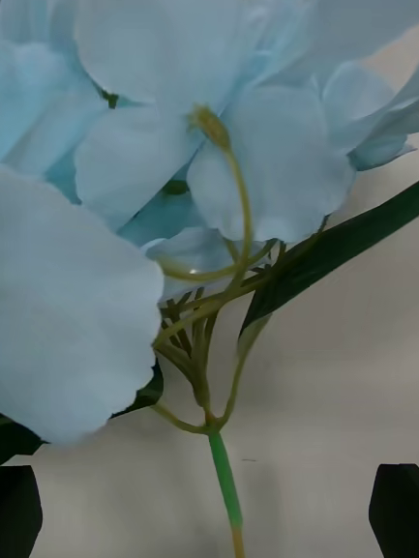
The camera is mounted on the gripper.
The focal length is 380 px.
Along the viewing direction, how far away is the spot at (315, 437) (centimeters)?
It's roughly 13.5 cm from the lens.
Along the viewing direction, how far away is the spot at (399, 436) (centimeters)?
It's roughly 13.6 cm from the lens.
Along the viewing direction, how far away is the spot at (371, 312) (centimeters)?
It's roughly 13.9 cm from the lens.
Along the viewing direction, how far away is the spot at (101, 557) (centimeters)?
It's roughly 13.0 cm from the lens.
Along the viewing direction, how far away is the spot at (382, 337) (centimeters)?
It's roughly 13.8 cm from the lens.
Along the viewing direction, how far away is the spot at (391, 439) (centimeters)?
It's roughly 13.6 cm from the lens.
